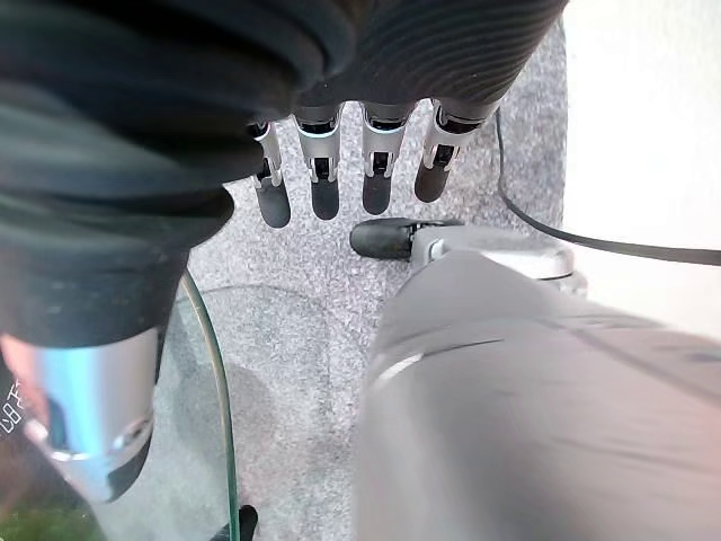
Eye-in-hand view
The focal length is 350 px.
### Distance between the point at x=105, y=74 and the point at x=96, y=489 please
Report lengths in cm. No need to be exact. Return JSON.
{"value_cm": 7}

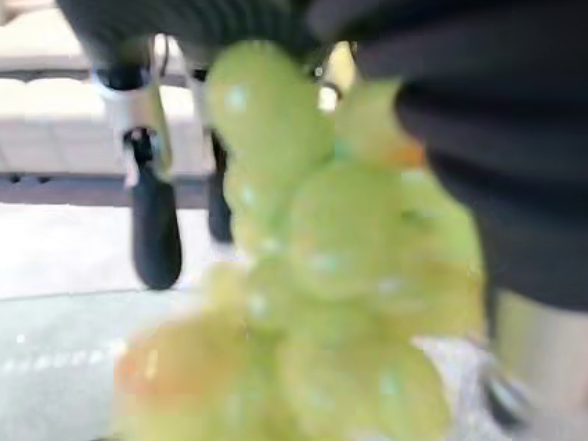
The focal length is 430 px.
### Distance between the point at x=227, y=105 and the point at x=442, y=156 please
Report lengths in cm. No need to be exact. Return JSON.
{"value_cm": 5}

